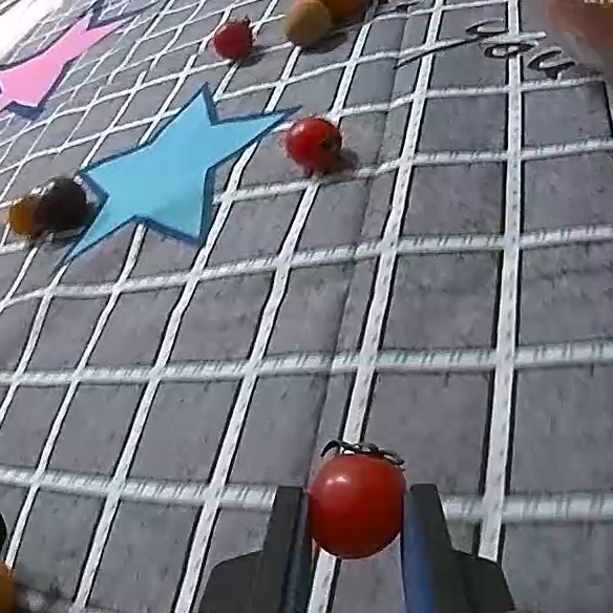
**Question:** If the red cherry tomato located at <230, 38> and the small red tomato located at <353, 492> swapped places, on which side of the red cherry tomato located at <230, 38> would the small red tomato located at <353, 492> then be in the image, left or right?
Options: right | left
**Answer:** left

**Question:** If the red cherry tomato located at <230, 38> tows the small red tomato located at <353, 492> behind it, which way is the pair heading in the image, left or right?
Options: right | left
**Answer:** left

